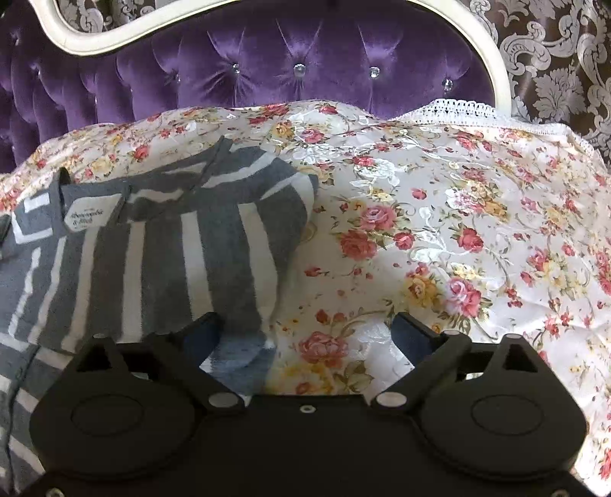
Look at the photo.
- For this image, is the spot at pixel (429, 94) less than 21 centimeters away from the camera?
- No.
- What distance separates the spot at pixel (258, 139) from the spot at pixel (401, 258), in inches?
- Just about 7.3 inches.
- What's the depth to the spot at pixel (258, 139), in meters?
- About 0.268 meters.
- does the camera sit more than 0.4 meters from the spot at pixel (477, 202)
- No.
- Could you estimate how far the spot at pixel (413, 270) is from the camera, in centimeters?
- Estimated at 16.7 centimeters.
